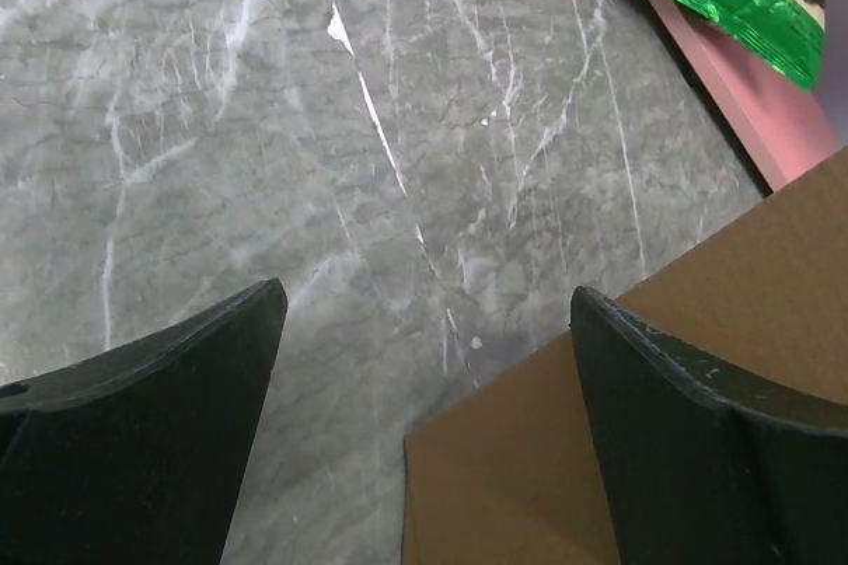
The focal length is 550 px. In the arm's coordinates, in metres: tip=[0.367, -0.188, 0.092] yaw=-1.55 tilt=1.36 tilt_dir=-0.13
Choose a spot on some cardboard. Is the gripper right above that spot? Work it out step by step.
Cardboard: at (787, 295)
Going straight down, the gripper lands at: (313, 349)
Gap right in the picture ≈ 0.040 m
Gap up in the picture ≈ -0.012 m (as if seen from straight overhead; perspective puts the point's pixel above the landing spot)
Picture right, in the arm's axes = (cos(yaw), sin(yaw)) = (cos(-1.55), sin(-1.55)) = (0.021, -1.000)
Picture up, in the arm's axes = (-sin(yaw), cos(yaw)) = (1.000, 0.021)
Move = gap right × picture right + gap up × picture up = 0.040 × (0.021, -1.000) + (-0.012) × (1.000, 0.021) = (-0.011, -0.040) m
Goal = tip + move = (0.367, -0.188) + (-0.011, -0.040) = (0.356, -0.228) m
Length of the move = √((-0.011)² + (-0.040)²) = 0.041 m
Lined up (within 0.02 m)? 0.041 ≥ 0.02, so no
